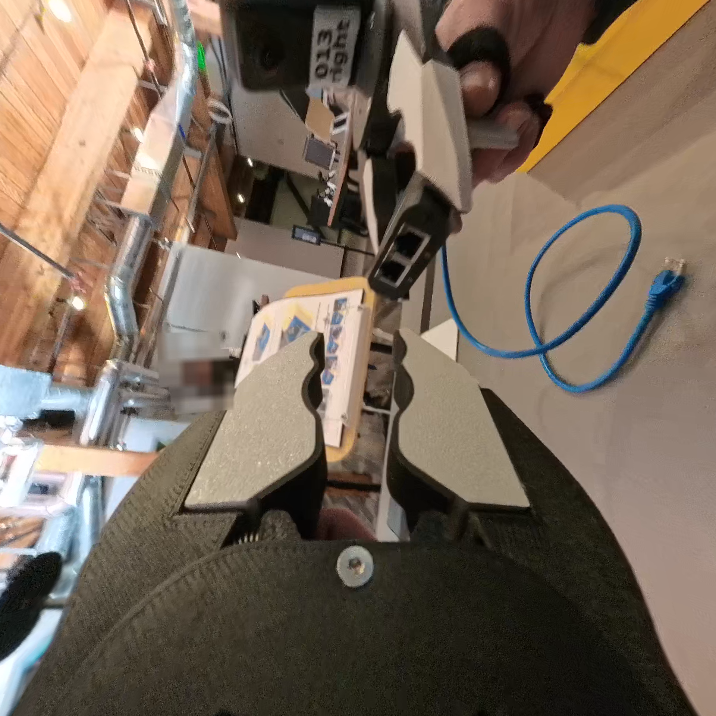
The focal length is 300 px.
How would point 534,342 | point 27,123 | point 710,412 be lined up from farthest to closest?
point 27,123 > point 534,342 > point 710,412

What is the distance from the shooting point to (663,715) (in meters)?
0.038

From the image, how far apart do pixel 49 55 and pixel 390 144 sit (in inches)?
170.98

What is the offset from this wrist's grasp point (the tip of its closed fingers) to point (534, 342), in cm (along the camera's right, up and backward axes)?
(20.3, 0.7, -20.2)

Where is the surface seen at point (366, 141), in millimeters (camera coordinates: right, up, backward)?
(5, 141, -195)

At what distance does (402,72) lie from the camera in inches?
5.48

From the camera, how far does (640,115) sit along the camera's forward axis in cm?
28.4

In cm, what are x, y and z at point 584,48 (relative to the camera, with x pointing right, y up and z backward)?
(21.2, 29.0, -28.1)

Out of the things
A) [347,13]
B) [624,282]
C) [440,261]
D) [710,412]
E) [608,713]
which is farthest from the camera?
[440,261]

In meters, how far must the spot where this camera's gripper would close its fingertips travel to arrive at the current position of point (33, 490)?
4.067

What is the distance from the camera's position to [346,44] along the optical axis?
184 mm

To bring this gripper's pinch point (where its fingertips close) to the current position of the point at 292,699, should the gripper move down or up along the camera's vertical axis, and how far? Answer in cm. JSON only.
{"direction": "down", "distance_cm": 5.2}

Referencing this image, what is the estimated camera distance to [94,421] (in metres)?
2.614

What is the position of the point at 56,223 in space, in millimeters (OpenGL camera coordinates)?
(-2665, 1190, -2652)

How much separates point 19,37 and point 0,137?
0.773 metres

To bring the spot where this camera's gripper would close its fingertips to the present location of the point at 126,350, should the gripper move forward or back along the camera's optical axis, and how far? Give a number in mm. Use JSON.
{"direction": "forward", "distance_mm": 3149}

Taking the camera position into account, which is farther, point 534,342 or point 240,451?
point 534,342

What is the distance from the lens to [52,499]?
8.049 ft

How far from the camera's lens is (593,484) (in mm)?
266

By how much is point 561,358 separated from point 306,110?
9.416 ft

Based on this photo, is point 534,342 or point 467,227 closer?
point 534,342

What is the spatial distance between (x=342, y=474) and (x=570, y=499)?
3.039 metres

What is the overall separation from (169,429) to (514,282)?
168.10 inches

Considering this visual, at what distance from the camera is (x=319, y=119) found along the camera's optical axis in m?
2.408

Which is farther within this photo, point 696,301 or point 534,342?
point 534,342

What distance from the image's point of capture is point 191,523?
0.059 metres

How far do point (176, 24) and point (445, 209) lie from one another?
4.936 m
